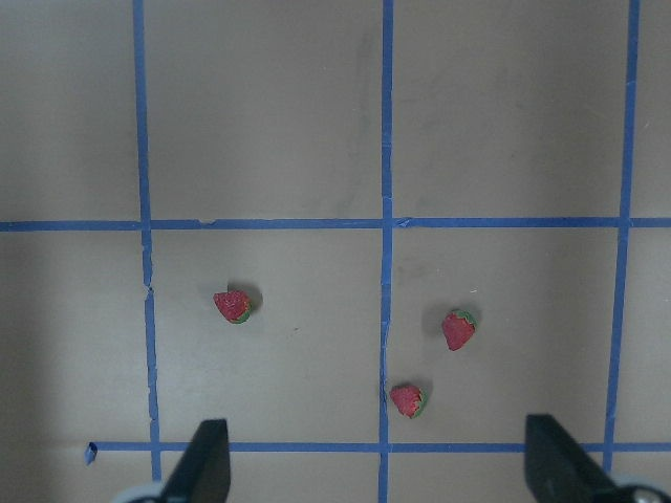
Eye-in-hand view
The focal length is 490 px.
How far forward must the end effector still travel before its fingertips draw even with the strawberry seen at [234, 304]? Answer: Approx. 31.2 centimetres
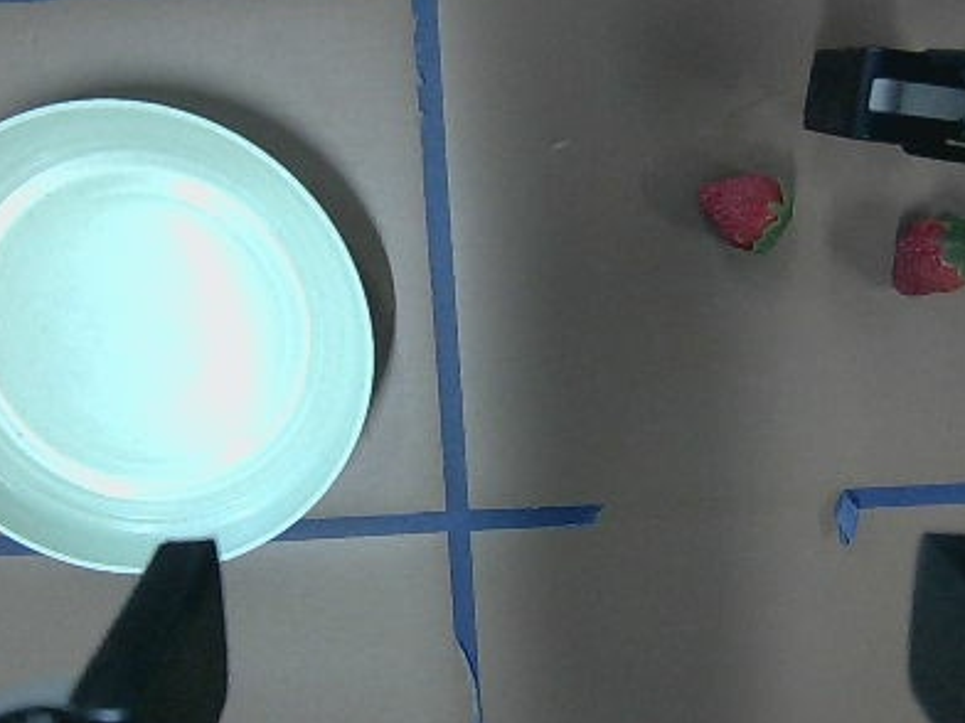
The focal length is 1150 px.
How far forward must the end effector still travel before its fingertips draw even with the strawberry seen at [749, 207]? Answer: Approx. 29.2 centimetres
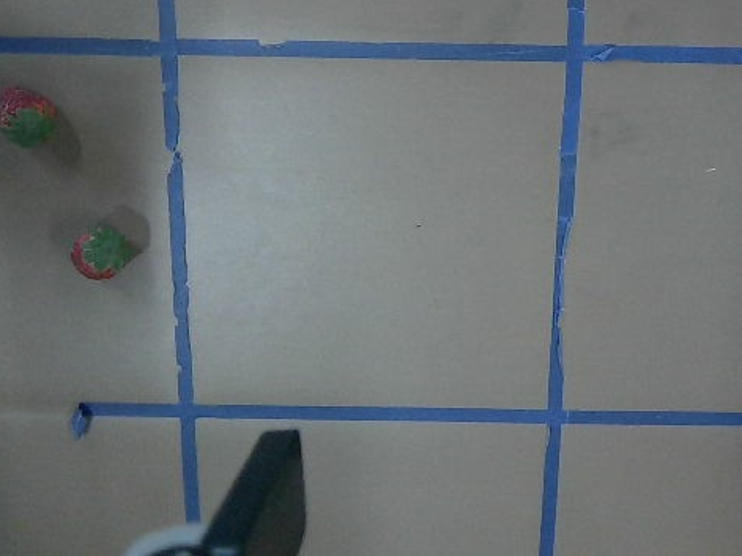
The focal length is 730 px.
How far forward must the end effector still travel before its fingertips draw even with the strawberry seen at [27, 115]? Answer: Approx. 26.6 centimetres
